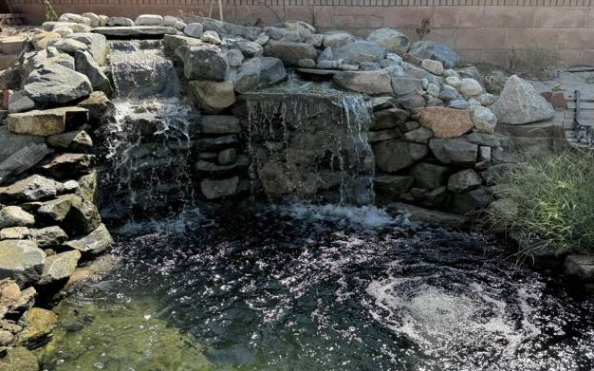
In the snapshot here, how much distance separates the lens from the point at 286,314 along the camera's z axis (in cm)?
379

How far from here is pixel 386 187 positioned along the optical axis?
226 inches

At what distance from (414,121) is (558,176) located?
161 cm

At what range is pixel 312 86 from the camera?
5.98 m

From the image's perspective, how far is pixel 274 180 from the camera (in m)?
5.81

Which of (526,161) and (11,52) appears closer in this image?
(526,161)

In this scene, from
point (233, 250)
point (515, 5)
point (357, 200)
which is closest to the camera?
point (233, 250)

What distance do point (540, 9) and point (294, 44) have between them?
11.0 feet

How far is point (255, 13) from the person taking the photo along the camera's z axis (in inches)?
287

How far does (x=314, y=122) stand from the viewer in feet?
18.6

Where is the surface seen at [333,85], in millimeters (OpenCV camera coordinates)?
(410, -1117, 5996)

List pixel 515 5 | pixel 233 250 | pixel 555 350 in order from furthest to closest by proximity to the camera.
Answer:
pixel 515 5
pixel 233 250
pixel 555 350

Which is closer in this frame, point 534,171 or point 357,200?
point 534,171

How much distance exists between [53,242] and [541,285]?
12.6 ft

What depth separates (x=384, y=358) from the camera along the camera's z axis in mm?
3349

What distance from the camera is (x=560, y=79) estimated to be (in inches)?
262

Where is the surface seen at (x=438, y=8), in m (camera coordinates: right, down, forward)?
(1.88, -2.36, 7.02)

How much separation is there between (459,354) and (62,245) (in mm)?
3104

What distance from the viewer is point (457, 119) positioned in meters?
5.59

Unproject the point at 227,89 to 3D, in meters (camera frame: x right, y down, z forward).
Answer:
(-0.73, -1.01, 5.69)

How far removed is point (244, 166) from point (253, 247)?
4.17ft

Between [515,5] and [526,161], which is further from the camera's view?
[515,5]

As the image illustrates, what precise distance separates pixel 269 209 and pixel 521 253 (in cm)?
251
